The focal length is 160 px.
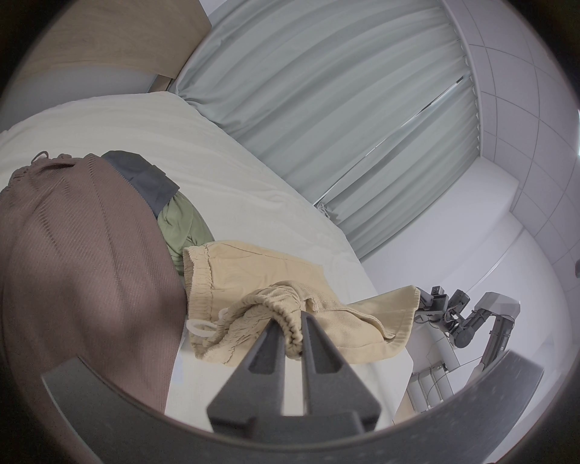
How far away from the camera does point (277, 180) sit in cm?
101.9

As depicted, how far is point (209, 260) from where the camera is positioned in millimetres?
196

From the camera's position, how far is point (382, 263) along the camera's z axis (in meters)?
1.988

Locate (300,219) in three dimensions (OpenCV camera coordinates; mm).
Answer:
(53, -68, 806)

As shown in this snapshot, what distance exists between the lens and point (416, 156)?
1.194 m

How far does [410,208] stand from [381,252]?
73.1 cm

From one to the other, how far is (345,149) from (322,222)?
617mm

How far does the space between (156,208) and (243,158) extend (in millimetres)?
699

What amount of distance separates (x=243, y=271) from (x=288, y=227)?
1.224 ft

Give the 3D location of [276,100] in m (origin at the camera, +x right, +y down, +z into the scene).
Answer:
(-0.084, -0.853, 0.823)

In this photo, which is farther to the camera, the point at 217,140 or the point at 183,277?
the point at 217,140

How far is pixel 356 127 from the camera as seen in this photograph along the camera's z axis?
1.000 metres

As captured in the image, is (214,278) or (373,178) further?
(373,178)

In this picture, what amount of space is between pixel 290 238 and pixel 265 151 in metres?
0.802

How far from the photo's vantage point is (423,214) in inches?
69.83

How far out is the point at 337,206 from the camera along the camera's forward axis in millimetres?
1489

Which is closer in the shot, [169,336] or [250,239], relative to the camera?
[169,336]

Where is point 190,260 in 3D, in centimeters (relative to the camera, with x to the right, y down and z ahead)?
(-12.9, 3.6, 18.0)

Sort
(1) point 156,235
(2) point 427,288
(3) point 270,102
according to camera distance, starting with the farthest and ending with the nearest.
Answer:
(2) point 427,288 → (3) point 270,102 → (1) point 156,235

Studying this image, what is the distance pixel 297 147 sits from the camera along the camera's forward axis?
3.498ft

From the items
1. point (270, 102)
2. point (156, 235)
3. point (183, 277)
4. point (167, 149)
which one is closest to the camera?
point (156, 235)

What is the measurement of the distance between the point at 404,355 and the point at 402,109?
180.3cm

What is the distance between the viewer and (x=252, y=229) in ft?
1.359
